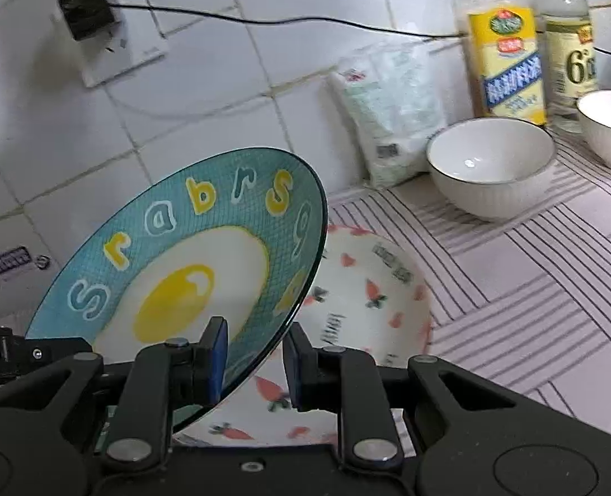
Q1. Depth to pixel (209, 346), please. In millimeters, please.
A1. 106

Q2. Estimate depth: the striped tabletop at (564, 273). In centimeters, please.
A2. 27.2

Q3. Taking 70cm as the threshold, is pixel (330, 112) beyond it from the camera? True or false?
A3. false

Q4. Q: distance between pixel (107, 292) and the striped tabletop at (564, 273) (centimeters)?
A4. 32.0

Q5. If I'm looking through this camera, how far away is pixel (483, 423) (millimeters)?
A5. 65

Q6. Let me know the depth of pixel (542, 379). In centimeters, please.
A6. 21.5

